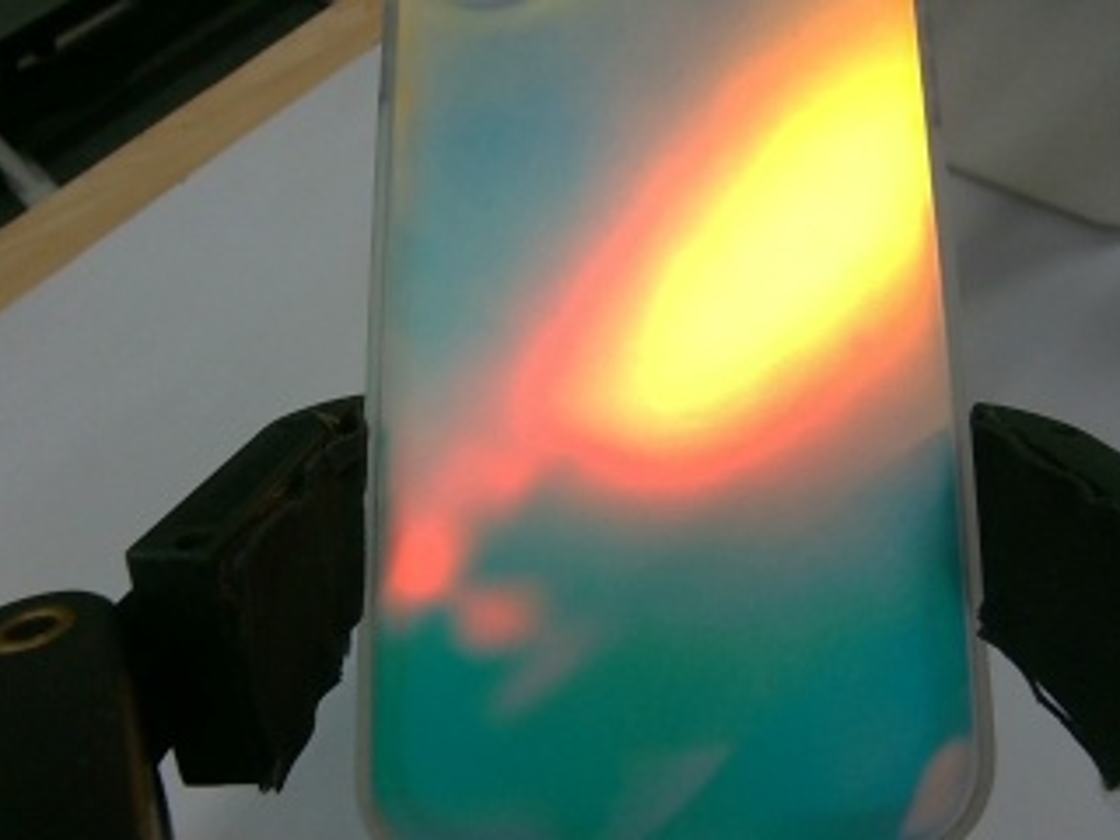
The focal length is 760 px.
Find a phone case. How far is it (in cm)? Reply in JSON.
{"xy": [670, 663], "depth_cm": 7.7}
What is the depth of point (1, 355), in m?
0.315
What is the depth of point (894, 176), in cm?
8.5
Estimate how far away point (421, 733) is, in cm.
7.6
